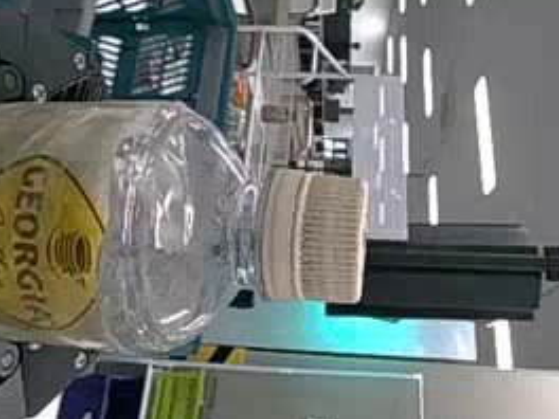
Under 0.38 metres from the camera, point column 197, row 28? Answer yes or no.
No
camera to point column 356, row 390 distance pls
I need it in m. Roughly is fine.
2.09
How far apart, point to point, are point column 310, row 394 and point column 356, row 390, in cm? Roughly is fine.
21
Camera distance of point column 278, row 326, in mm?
2243
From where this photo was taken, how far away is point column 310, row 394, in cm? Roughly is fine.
211
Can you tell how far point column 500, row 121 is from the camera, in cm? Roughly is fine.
430
